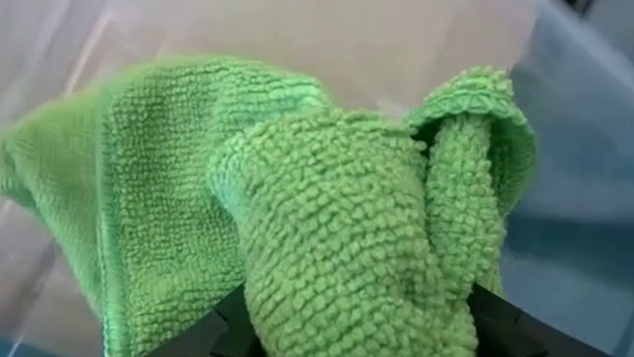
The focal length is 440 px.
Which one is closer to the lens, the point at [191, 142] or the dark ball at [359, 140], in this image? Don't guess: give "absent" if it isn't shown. absent
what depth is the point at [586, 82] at 29.0 cm
